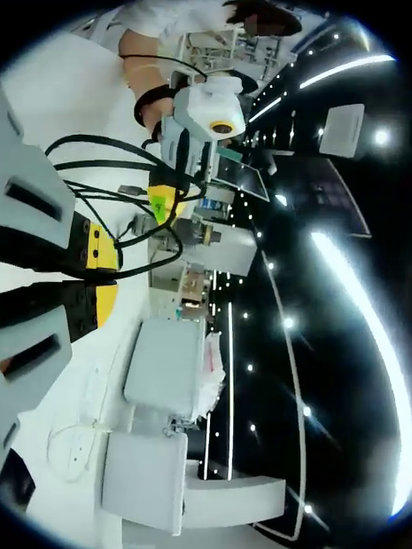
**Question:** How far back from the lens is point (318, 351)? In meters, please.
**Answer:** The distance between the camera and point (318, 351) comes out to 2.3 meters.

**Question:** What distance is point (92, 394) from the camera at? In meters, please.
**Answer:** Point (92, 394) lies at roughly 0.3 meters from the camera.

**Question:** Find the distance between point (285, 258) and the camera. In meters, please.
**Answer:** Along the camera's viewing axis, point (285, 258) is 4.0 meters out.

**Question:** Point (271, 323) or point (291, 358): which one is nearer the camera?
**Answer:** Between point (271, 323) and point (291, 358), the lens is nearest to point (291, 358).

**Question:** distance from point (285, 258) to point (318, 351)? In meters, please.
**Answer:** From point (285, 258) to point (318, 351) it is 2.2 meters.

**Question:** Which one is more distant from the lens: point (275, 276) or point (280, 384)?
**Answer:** Of point (275, 276) and point (280, 384), the one sitting further away is point (275, 276).

